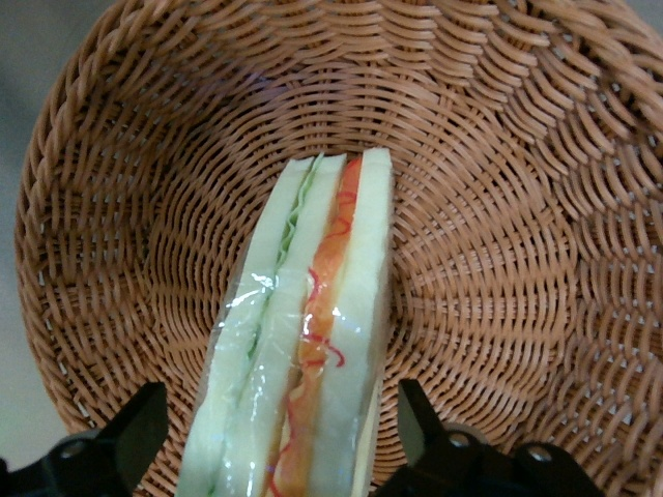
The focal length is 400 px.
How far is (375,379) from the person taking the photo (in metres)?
0.131

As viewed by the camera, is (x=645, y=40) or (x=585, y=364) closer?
(x=645, y=40)

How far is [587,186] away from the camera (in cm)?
15.3

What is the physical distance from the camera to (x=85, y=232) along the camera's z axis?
19.6cm

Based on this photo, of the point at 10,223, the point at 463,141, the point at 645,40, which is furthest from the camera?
the point at 10,223

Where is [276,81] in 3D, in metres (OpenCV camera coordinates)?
(-0.026, -0.078, 0.180)

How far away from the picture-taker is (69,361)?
20.1 cm

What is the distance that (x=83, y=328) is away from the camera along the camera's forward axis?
20.4 cm

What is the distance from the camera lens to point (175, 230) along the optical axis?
0.691 ft

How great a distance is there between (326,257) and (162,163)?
0.381 ft

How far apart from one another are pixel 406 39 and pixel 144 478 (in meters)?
0.245

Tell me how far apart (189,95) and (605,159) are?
172mm

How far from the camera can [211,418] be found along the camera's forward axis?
11.9cm

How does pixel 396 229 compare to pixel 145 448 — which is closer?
pixel 145 448

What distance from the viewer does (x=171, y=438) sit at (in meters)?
0.220

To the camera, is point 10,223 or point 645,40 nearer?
point 645,40

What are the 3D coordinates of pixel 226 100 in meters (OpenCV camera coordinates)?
(-0.050, -0.071, 0.187)

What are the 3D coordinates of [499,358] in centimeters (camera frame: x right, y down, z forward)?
(7.8, 5.0, 18.9)

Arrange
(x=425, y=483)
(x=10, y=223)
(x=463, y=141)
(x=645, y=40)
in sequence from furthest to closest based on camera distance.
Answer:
(x=10, y=223), (x=463, y=141), (x=645, y=40), (x=425, y=483)

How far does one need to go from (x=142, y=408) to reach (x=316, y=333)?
0.058 meters

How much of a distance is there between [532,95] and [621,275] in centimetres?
7.8

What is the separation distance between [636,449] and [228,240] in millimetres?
194

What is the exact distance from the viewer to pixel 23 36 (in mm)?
218
